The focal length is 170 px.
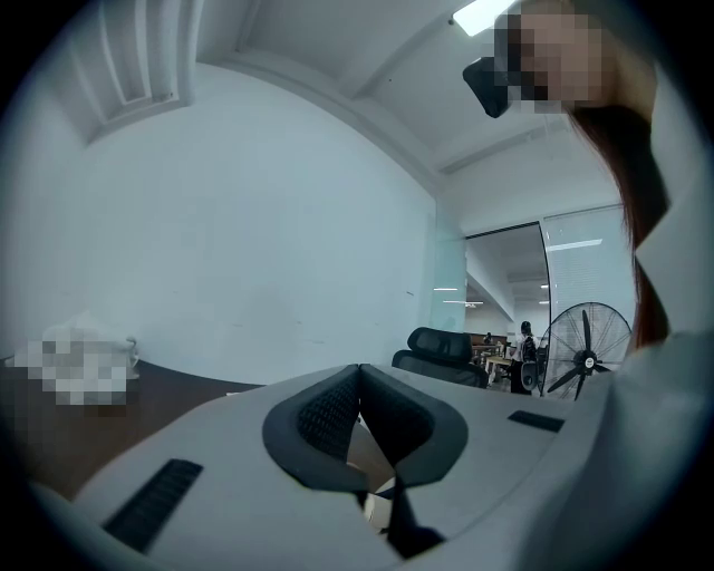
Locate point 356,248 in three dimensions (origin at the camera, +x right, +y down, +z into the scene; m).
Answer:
(-0.018, -0.243, 1.110)

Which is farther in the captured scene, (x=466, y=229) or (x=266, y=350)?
(x=466, y=229)

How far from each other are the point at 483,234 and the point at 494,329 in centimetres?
520.5

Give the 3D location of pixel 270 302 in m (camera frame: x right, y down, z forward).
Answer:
(-0.432, 0.090, 0.764)

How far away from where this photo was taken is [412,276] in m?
1.45

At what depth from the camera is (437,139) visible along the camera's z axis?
210.9 centimetres

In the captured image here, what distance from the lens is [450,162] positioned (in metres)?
2.26

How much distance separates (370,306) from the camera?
1.14 meters

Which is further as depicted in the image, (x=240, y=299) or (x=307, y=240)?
(x=307, y=240)

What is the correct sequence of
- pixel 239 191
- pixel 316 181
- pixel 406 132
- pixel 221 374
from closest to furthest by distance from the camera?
pixel 221 374, pixel 239 191, pixel 316 181, pixel 406 132

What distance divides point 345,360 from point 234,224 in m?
0.97

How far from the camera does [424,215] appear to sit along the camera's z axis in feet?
5.59

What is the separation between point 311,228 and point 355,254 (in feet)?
1.08

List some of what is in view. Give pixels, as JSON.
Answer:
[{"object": "fan", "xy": [586, 351]}]

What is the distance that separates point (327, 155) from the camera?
1036mm

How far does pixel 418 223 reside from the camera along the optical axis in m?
1.61

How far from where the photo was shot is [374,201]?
49.62 inches

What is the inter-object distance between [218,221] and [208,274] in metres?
0.26
